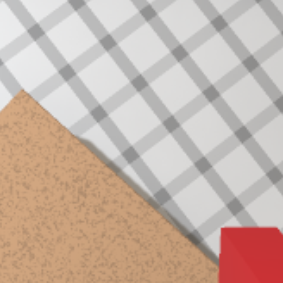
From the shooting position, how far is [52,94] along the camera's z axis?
1.434ft

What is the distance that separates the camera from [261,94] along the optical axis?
459 mm

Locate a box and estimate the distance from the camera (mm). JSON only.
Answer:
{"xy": [52, 264], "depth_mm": 348}

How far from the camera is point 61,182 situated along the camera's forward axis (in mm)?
355

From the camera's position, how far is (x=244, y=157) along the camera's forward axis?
0.451 m

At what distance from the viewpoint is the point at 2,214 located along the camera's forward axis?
0.348 meters

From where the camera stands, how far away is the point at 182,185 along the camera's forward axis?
0.442m

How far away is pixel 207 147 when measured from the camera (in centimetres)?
44.9
